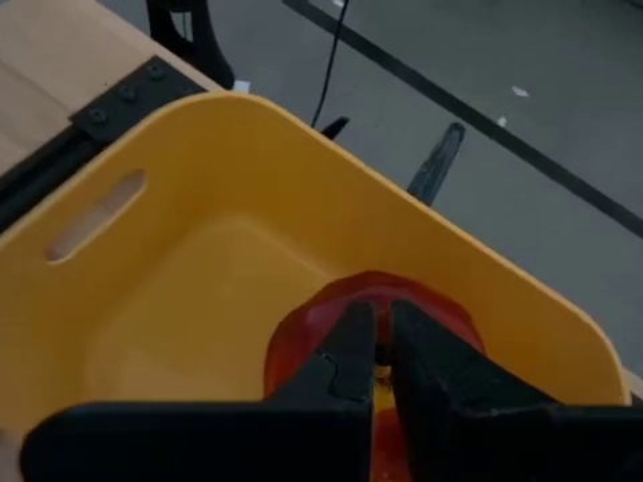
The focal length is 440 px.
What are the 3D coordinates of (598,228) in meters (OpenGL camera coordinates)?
(0.854, 0.039, -1.283)

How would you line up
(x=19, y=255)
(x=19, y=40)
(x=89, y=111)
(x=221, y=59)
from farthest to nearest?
(x=221, y=59)
(x=19, y=40)
(x=89, y=111)
(x=19, y=255)

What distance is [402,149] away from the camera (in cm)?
128.5

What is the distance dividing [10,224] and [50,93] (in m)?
0.088

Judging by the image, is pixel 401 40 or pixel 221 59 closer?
pixel 221 59

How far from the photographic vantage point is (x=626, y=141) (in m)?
1.447

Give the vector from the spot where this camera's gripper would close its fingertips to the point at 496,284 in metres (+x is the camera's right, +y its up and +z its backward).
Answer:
(0.052, 0.003, -0.058)

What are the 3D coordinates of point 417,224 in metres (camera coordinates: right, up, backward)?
(0.038, 0.007, -0.170)

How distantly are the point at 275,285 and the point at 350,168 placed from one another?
0.080 metres

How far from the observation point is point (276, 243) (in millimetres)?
230

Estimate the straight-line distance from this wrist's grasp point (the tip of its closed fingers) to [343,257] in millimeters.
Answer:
106

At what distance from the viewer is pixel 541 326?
0.540 feet

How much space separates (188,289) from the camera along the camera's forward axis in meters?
0.216

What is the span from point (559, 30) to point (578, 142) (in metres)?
0.538

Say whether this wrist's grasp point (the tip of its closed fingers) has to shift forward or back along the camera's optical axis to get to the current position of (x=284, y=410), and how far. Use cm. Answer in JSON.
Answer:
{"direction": "back", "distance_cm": 7.3}

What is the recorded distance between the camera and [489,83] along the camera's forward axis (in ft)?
4.782

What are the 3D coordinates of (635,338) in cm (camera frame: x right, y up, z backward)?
(88.0, -27.2, -115.3)

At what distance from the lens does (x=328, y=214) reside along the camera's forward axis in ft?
0.647

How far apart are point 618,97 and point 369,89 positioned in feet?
3.146

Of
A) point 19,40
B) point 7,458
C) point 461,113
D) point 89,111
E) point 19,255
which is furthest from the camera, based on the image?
point 461,113

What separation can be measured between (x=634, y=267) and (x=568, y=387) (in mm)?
1376

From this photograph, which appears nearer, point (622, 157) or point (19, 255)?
point (19, 255)

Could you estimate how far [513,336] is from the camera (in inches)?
6.96

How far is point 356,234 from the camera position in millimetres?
195

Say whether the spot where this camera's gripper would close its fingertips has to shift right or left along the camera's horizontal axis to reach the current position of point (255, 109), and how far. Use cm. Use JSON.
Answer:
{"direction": "left", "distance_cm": 4.3}

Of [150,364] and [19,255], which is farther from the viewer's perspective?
[150,364]

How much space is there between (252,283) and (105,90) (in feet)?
0.485
